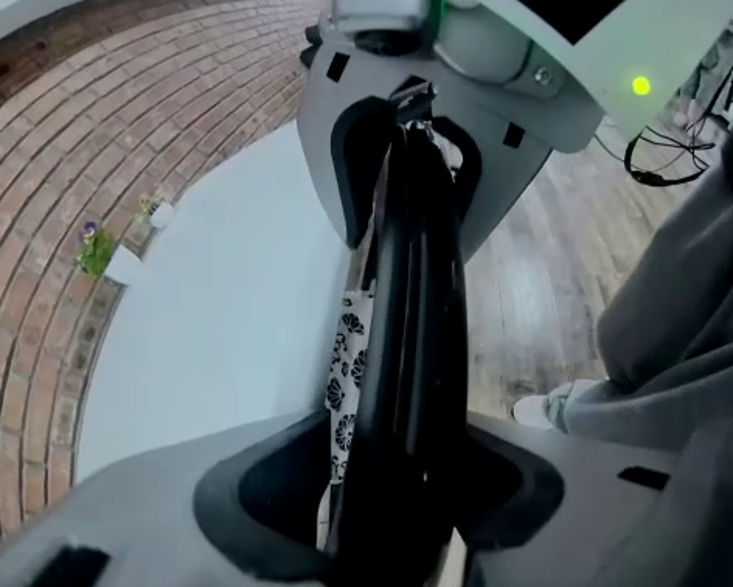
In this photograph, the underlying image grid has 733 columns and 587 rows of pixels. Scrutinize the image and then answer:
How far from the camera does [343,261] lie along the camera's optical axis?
0.15 meters

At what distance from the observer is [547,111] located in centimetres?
5.6

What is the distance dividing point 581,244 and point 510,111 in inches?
43.07

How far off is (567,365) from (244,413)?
0.90 m

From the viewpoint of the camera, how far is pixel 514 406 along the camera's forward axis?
24.05 inches

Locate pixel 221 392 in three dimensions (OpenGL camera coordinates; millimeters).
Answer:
(-100, -67, -140)

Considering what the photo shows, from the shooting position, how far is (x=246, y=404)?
130 mm

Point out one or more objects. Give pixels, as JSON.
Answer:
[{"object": "flower-patterned cloth", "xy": [348, 351]}]

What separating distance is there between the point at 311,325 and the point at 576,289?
3.249 feet

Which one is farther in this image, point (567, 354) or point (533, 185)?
point (533, 185)

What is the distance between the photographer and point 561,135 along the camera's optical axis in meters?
0.06

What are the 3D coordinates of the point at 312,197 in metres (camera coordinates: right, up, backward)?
(-0.048, 0.084, -0.196)

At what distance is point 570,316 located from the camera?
66.7 centimetres

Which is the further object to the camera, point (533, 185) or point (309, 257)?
point (533, 185)

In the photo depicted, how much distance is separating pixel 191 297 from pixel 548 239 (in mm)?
1155

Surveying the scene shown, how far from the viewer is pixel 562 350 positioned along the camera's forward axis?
0.63 metres

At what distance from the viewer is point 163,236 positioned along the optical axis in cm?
40.7

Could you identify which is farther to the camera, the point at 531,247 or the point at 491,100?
the point at 531,247
